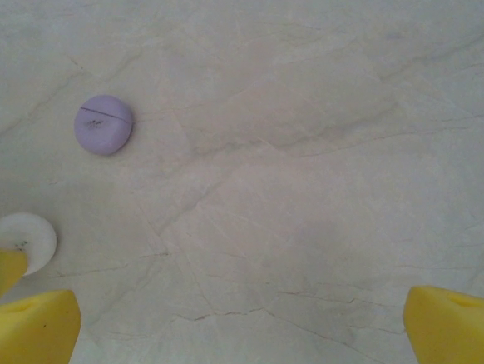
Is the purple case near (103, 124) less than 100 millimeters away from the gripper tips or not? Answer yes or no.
no

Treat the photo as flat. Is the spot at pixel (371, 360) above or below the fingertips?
below

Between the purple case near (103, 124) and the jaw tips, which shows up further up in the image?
the purple case near (103, 124)

